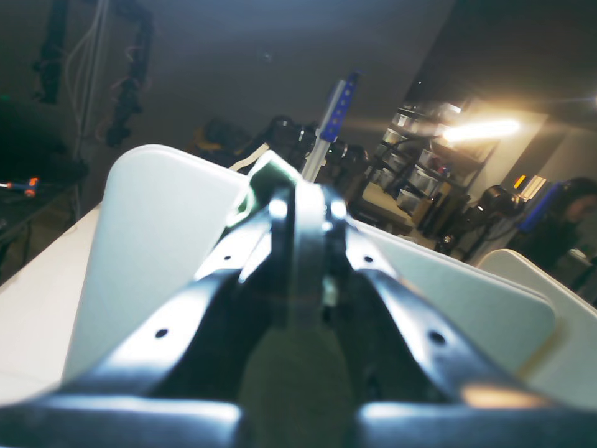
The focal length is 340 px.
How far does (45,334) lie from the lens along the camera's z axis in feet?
2.098

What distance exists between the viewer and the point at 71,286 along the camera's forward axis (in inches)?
30.57

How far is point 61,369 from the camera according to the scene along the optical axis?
58.7cm

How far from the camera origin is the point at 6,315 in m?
0.647
